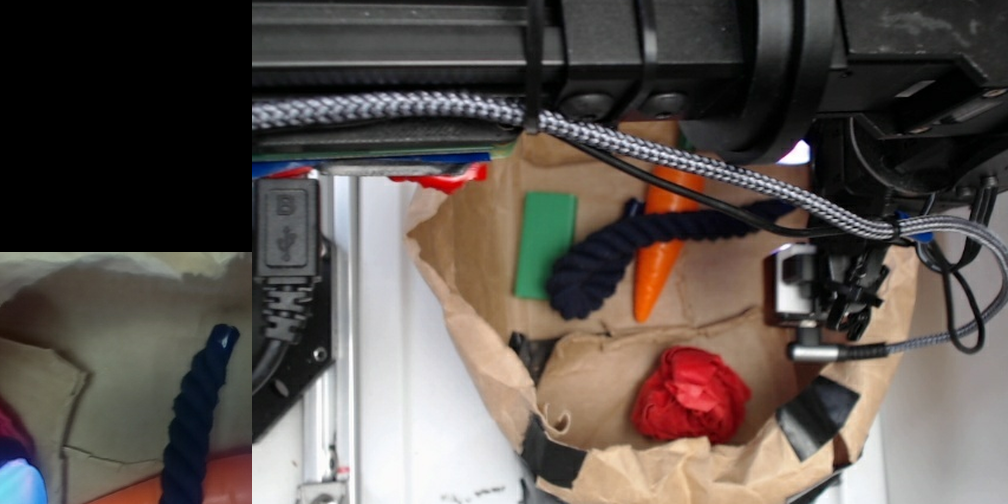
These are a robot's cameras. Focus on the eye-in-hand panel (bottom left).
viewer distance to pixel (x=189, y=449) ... 14 centimetres.
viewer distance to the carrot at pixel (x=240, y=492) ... 14 centimetres.
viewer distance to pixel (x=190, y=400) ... 14 centimetres.
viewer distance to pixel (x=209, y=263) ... 6 centimetres.
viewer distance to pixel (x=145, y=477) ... 17 centimetres.
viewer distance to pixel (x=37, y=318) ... 16 centimetres.
